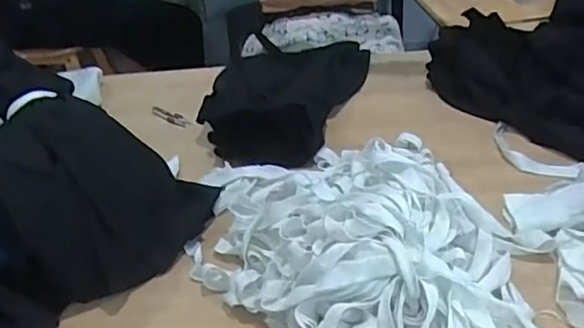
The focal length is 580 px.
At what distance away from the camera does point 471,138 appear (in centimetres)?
96.7

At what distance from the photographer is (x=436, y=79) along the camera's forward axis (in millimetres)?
1062

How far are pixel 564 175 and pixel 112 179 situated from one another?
0.627 m

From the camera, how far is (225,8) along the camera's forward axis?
2.423 meters

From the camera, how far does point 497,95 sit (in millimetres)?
968

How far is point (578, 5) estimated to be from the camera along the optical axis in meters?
1.384

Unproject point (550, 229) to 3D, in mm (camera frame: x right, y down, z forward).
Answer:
(321, 81, 718)

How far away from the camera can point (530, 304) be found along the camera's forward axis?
0.651 metres

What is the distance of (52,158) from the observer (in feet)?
2.290

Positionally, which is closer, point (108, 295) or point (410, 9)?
point (108, 295)

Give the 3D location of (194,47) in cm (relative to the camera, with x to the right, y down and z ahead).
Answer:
(-34.4, -41.2, 205.2)

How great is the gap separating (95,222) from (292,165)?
322 millimetres

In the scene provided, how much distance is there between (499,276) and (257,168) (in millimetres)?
386

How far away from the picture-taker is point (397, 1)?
199.3cm

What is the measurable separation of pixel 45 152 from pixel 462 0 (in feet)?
4.037

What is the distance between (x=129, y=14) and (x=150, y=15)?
0.068 metres

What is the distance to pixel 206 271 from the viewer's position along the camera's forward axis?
0.712 metres

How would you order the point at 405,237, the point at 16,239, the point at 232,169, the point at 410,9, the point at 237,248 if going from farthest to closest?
the point at 410,9, the point at 232,169, the point at 237,248, the point at 16,239, the point at 405,237

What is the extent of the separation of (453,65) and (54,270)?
2.445ft

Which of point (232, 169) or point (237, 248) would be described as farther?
point (232, 169)

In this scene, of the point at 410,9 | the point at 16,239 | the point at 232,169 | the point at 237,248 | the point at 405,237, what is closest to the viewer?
the point at 405,237

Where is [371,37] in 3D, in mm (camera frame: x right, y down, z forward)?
(180, -286, 1308)
